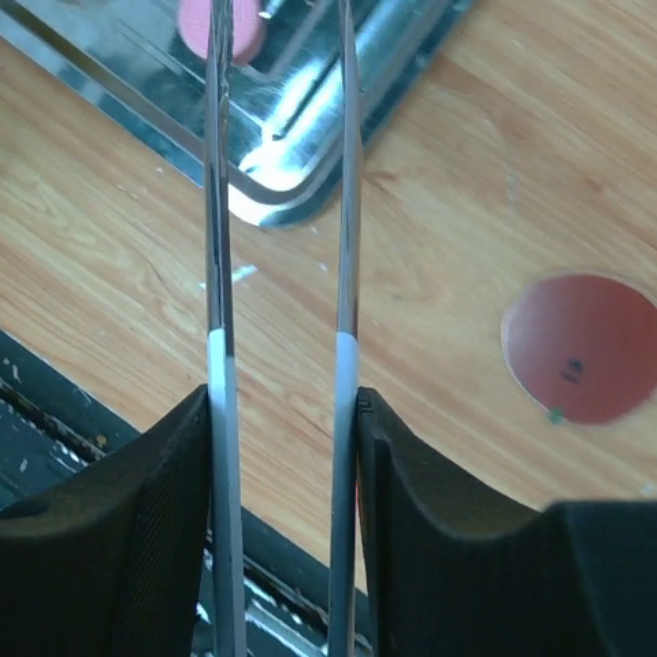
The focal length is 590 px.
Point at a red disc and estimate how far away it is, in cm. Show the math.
Pixel: (585, 331)
Edge pixels: (531, 288), (644, 401)
Span in the image = √((644 − 531)² + (401 − 288)²) = 160 px
Actual span ≈ 8.5 cm
Distance from the camera = focal length × actual span ÷ span in the image = 590 × 8.5 ÷ 160 = 31.3 cm
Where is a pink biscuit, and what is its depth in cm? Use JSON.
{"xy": [242, 55], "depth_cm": 31.5}
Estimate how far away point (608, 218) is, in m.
0.302
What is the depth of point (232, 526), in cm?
12.7
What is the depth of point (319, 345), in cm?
33.5
